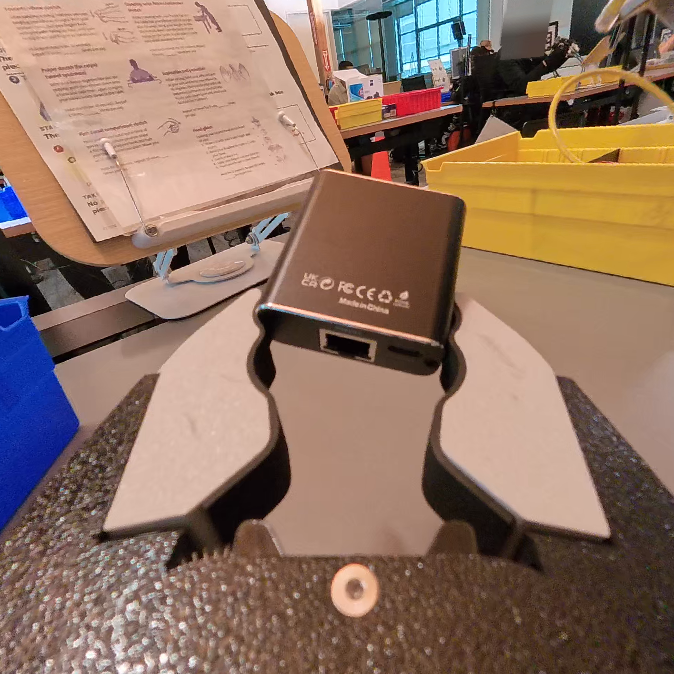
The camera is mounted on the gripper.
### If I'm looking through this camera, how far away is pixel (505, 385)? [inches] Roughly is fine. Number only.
3

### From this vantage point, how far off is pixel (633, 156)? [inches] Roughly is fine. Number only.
17

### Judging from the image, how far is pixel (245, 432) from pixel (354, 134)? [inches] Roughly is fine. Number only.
78

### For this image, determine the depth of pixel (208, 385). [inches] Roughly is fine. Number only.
3

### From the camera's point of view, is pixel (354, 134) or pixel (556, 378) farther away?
pixel (354, 134)

